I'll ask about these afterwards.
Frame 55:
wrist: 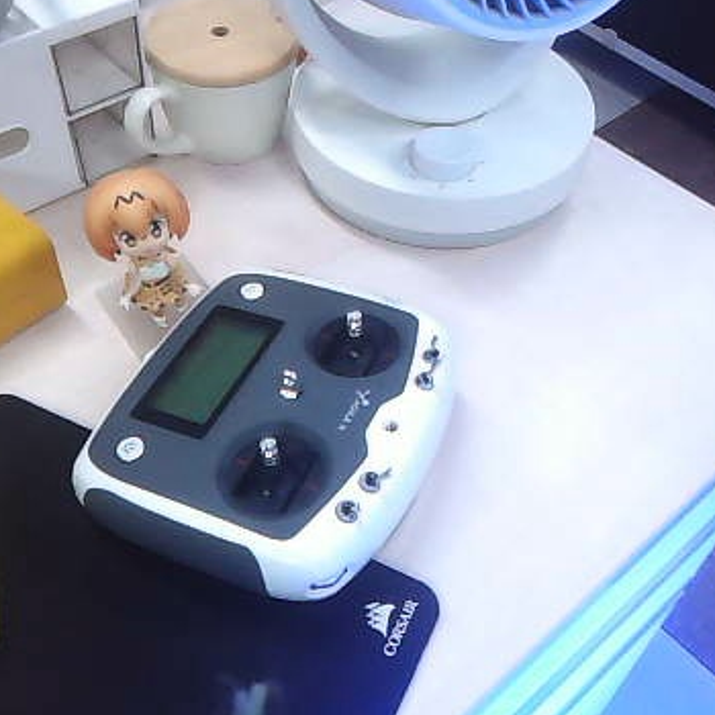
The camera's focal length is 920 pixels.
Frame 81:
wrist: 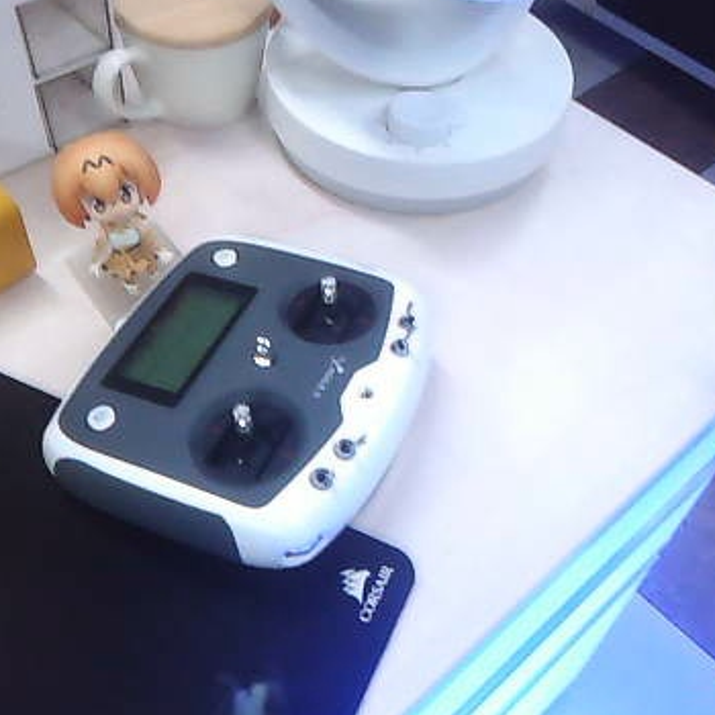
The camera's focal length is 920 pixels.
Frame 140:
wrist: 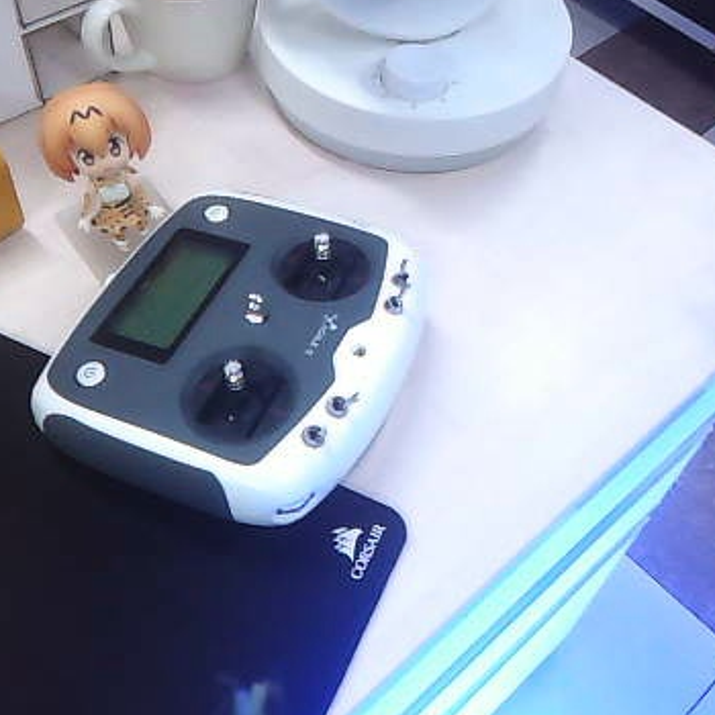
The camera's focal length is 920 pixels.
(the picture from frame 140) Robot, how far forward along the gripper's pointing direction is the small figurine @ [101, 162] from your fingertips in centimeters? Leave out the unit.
39.8
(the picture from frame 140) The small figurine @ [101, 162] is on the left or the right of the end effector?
left
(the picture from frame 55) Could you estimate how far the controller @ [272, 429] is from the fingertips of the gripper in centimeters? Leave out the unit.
34.8
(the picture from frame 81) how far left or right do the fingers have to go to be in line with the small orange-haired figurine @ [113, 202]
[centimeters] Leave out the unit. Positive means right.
-11.3
